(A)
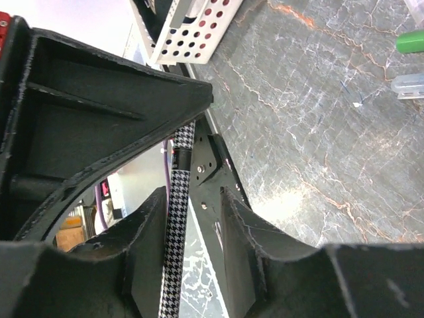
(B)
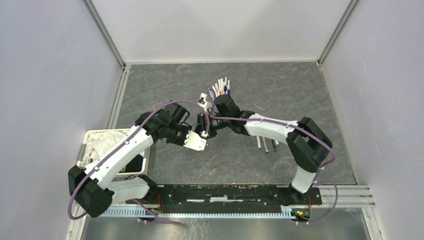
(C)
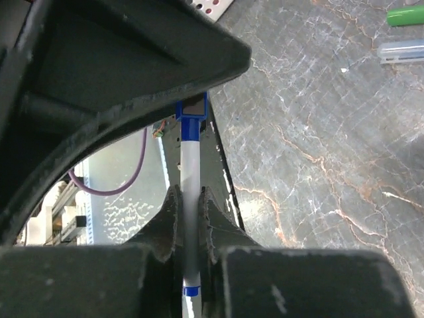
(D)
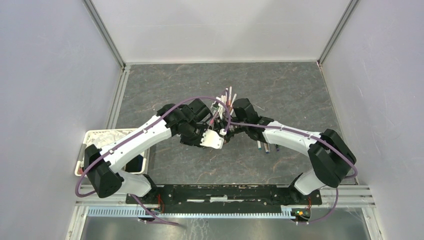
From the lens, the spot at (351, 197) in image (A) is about 232 mm away.
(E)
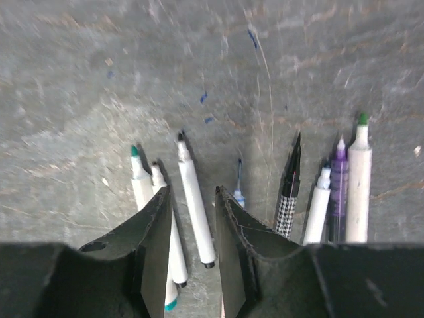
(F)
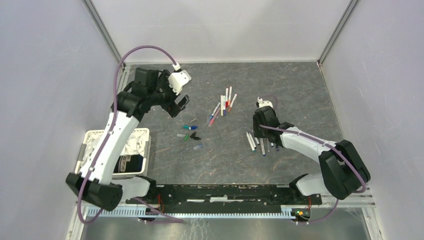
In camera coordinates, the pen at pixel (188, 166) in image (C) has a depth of 117 mm.
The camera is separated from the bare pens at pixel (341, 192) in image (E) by 171 mm.
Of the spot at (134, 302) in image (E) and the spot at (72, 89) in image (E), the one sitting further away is the spot at (72, 89) in image (E).
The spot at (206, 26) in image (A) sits 325 mm from the camera.
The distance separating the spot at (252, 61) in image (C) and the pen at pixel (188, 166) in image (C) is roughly 256 mm.
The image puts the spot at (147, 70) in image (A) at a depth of 131 mm.
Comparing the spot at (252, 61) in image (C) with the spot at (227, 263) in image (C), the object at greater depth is the spot at (252, 61) in image (C).
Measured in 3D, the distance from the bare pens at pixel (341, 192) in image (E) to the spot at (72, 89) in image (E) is 173 mm.
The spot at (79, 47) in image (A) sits 117 mm from the camera.
